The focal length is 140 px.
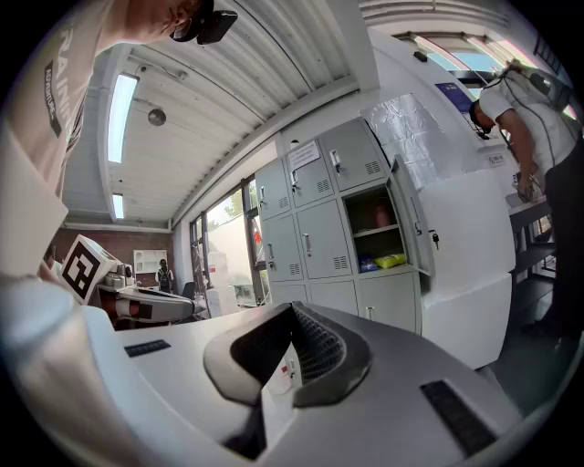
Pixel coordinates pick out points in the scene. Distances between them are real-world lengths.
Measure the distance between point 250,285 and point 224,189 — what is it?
181.5 cm

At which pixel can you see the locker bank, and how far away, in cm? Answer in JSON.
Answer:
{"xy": [315, 219], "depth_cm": 80.0}

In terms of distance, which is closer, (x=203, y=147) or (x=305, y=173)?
(x=305, y=173)

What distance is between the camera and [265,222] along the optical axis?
3.285 feet

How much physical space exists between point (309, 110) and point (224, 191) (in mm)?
2019

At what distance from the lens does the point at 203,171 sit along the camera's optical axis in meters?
2.219

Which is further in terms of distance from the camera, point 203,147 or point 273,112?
point 203,147

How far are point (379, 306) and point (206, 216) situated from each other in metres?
3.603

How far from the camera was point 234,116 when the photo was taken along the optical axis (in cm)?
137.1

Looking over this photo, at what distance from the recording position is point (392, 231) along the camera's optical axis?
795 mm

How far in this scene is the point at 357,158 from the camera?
2.229 ft

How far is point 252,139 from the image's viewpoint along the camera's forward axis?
1.664 m

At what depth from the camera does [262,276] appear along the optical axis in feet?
6.559

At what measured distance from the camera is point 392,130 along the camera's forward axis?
2.013 ft

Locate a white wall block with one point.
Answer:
(466, 259)

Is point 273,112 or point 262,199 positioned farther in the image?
point 273,112

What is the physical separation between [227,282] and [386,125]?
7.597 feet

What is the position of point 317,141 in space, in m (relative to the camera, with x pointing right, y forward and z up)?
(0.160, 0.813, 0.611)

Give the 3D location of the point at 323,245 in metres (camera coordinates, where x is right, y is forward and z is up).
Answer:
(0.172, 0.766, -0.069)
